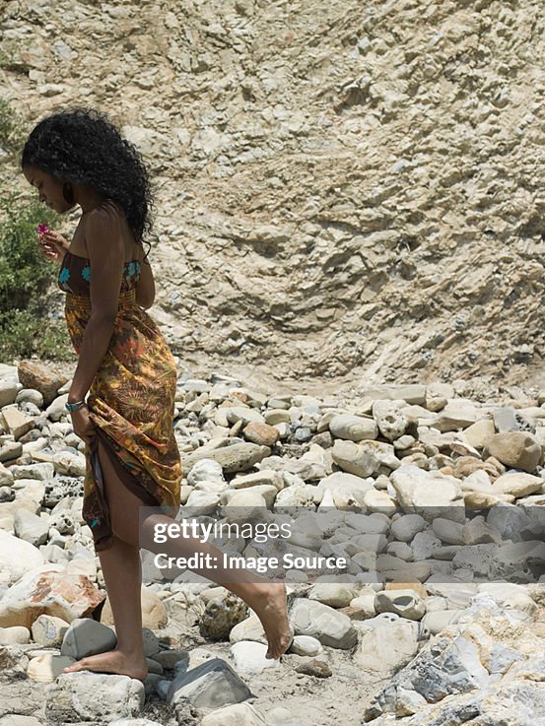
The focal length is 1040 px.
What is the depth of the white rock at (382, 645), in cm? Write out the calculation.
Opposite edges: (357, 645), (418, 645)
Physical size ≈ 18.4 cm
Apparent size = 418 - 357 = 61 px
Depth = focal length × physical size / apparent size = 1040 × 18.4 / 61 = 313.7 cm
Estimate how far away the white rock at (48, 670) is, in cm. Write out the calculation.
Opposite edges: (28, 662), (76, 662)
Physical size ≈ 13.7 cm
Apparent size = 76 - 28 = 48 px
Depth = focal length × physical size / apparent size = 1040 × 13.7 / 48 = 296.8 cm
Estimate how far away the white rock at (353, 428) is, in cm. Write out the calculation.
Opposite edges: (328, 424), (379, 432)
Physical size ≈ 25.6 cm
Apparent size = √((379 - 328)² + (432 - 424)²) = 52 px
Depth = focal length × physical size / apparent size = 1040 × 25.6 / 52 = 512.0 cm
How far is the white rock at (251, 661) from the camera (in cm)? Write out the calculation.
Opposite edges: (230, 661), (279, 661)
Physical size ≈ 14.2 cm
Apparent size = 279 - 230 = 49 px
Depth = focal length × physical size / apparent size = 1040 × 14.2 / 49 = 301.4 cm
